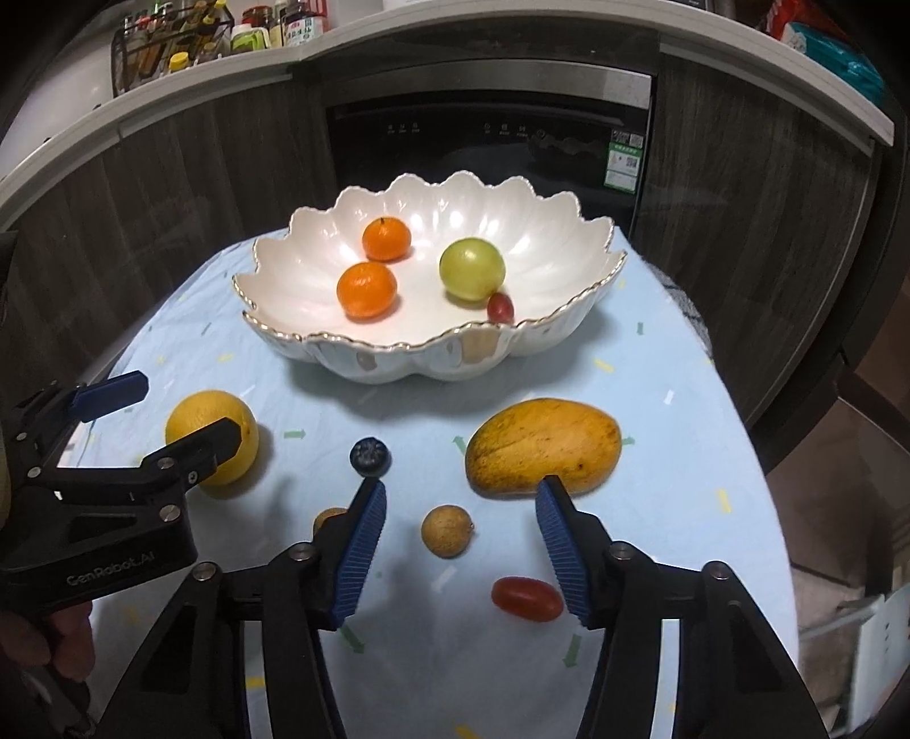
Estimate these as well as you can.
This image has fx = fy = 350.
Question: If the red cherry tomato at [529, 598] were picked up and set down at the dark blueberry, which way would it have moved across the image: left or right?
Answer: left

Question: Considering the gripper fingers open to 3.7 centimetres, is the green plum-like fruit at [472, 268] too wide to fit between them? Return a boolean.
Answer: True

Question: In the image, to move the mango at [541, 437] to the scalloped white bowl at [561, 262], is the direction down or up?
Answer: up

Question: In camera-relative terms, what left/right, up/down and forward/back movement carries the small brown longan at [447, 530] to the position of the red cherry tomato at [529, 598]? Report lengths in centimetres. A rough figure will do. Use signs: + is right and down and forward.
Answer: [3, 3, -2]

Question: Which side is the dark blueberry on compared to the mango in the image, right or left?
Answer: left

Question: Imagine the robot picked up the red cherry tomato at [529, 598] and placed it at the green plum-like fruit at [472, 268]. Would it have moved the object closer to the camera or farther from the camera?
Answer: farther

